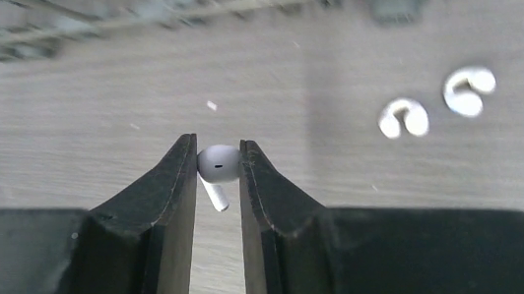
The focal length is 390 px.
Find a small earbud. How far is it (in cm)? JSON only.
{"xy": [218, 160], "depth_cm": 14.6}
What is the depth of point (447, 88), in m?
0.227
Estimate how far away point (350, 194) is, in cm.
25.7
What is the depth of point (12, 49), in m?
0.387
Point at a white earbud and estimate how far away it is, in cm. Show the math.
Pixel: (467, 82)
Opposite edges: (454, 111), (481, 67)
Span in the image = sqrt((481 - 454)^2 + (111 - 67)^2) = 52 px
True span ≈ 2.9 cm
Distance = focal length * true span / span in the image = 390 * 2.9 / 52 = 21.8 cm
